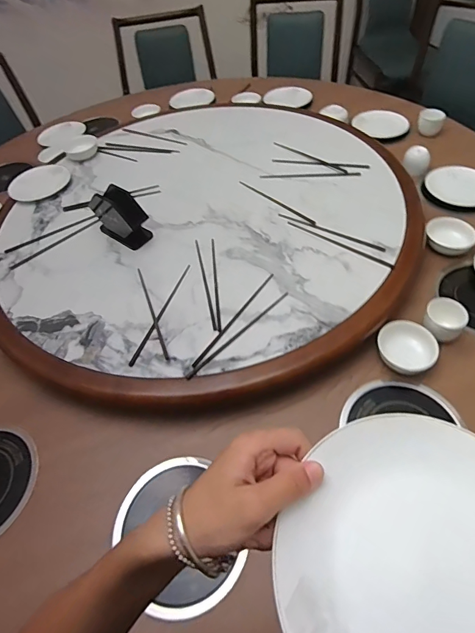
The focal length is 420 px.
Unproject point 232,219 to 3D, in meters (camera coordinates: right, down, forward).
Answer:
(-0.015, -0.269, 1.122)

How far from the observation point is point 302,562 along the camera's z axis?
0.926 ft

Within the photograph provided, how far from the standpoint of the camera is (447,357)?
3.020 ft

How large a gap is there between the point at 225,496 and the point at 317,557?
0.228 ft

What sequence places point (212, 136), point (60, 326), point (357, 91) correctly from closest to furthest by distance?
point (60, 326) < point (212, 136) < point (357, 91)

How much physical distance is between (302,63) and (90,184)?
1507mm

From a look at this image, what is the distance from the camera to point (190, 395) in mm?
826

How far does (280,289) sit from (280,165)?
51.7 centimetres

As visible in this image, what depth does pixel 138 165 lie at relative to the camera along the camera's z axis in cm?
136.0

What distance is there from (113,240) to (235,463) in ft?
3.000

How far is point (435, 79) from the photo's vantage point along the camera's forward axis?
75.14 inches

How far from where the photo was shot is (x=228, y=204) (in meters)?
1.161

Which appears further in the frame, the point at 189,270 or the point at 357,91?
the point at 357,91

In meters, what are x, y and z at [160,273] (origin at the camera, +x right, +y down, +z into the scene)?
(-0.188, -0.105, 1.003)

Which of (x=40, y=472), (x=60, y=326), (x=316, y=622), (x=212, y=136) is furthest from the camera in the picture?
(x=212, y=136)

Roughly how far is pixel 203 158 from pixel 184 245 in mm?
425

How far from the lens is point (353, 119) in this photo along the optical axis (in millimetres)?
1476

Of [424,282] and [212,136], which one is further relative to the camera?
[212,136]

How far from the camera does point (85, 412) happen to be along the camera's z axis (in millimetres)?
867

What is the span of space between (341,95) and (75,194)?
1.180 meters

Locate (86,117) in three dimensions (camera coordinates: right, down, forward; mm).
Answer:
(-683, -896, 1783)

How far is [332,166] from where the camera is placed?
3.989 ft

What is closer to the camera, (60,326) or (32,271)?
(60,326)
